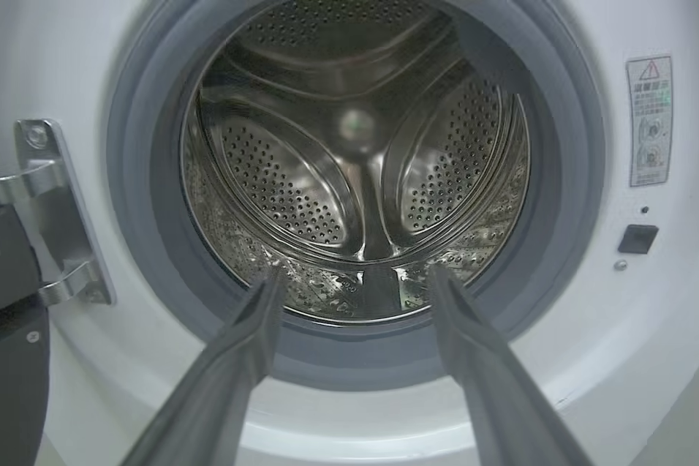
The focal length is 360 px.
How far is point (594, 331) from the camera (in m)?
0.30
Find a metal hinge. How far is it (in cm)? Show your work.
Location: (36, 189)
Endpoints: (15, 124), (70, 297)
Size in the image = √((70 − 15)² + (297 − 124)²) = 182 px
True size ≈ 12.1 cm
Distance from the camera = focal length × true size ÷ size in the image = 360 × 12.1 ÷ 182 = 23.9 cm
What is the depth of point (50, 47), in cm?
20.4
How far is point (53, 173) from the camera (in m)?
0.23
